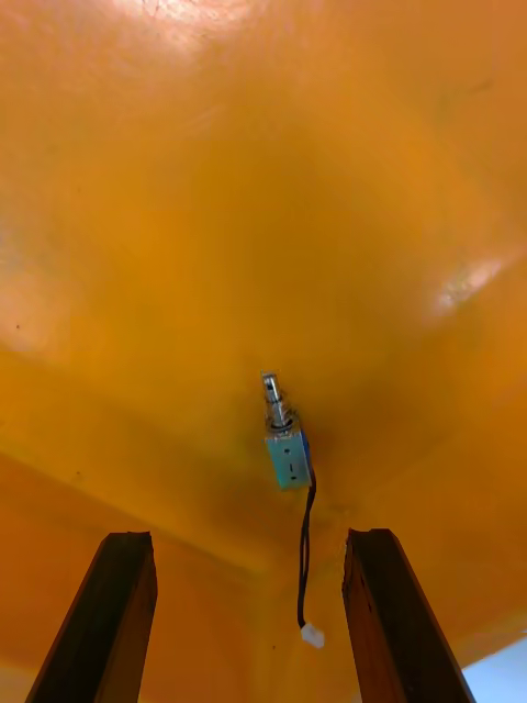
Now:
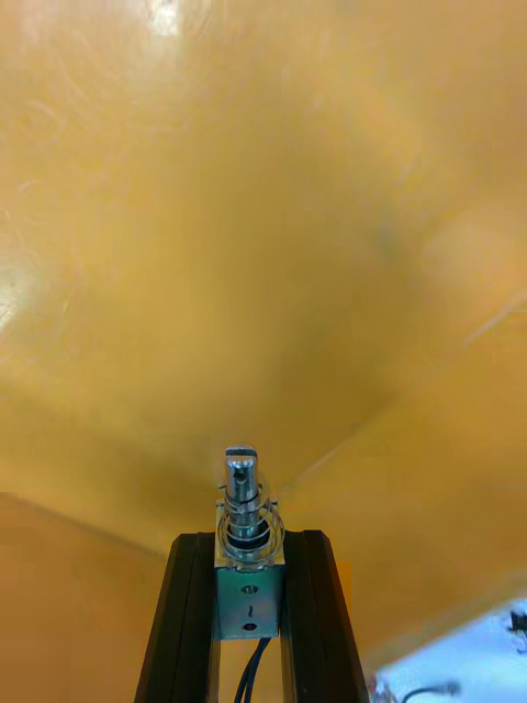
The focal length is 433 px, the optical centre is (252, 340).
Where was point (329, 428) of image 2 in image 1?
[395, 453]
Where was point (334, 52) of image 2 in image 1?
[429, 147]
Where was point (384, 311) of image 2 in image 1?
[452, 352]
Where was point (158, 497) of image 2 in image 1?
[236, 511]
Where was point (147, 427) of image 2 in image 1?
[235, 448]
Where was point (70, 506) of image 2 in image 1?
[156, 517]
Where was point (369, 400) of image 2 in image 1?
[432, 429]
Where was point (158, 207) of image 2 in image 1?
[272, 264]
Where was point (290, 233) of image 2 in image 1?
[379, 287]
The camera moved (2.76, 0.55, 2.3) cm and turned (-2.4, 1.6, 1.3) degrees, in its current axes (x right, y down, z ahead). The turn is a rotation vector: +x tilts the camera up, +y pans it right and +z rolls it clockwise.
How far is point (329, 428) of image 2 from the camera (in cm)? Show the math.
In image 1: (395, 453)
Lens distortion: small
With the camera's turn undone = (395, 453) rotated by (2.4, -1.6, -1.3) degrees = (383, 430)
Shift in x = 383 − 329 = 54 px
Pixels from centre = 383 − 252 = 131 px
Depth = (focal length × move right − pixels from centre × move ahead) / shift = (433 × 2.76 − 131 × 2.3) / 54 = (1195.08 − 301.3) / 54 = 893.78 / 54 = 16.6 cm
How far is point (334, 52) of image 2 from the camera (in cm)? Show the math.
In image 1: (429, 147)
Lens distortion: small
With the camera's turn undone = (429, 147) rotated by (2.4, -1.6, -1.3) degrees = (414, 123)
Shift in x = 414 − 334 = 80 px
Pixels from centre = 414 − 252 = 162 px
Depth = (focal length × move right − pixels from centre × move ahead) / shift = (433 × 2.76 − 162 × 2.3) / 80 = (1195.08 − 372.6) / 80 = 822.48 / 80 = 10.3 cm
